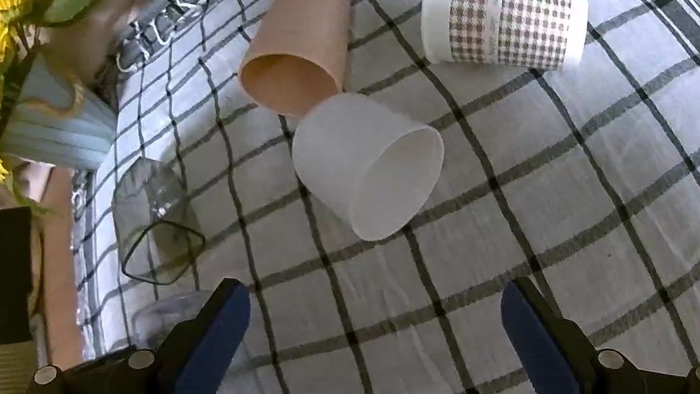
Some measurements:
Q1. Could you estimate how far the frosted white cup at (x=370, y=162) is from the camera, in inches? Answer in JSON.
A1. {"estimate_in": 6.6}

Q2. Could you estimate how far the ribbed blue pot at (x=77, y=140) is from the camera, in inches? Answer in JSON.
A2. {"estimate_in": 14.3}

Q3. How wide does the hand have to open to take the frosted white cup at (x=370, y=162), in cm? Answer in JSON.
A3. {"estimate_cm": 8.2}

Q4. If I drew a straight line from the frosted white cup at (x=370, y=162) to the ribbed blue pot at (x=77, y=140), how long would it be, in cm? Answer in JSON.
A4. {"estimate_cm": 42.4}

